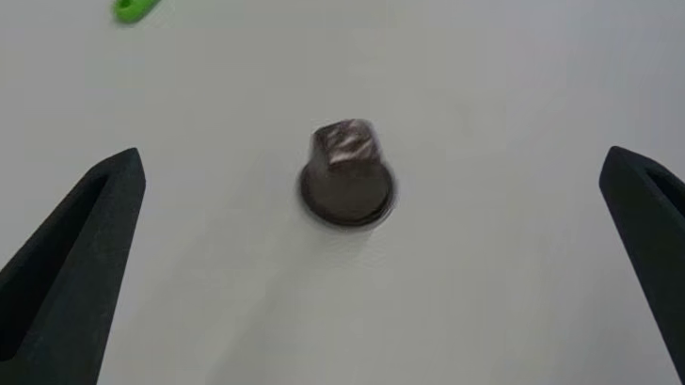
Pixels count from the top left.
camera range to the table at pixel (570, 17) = 27.6 cm
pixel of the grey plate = not in frame
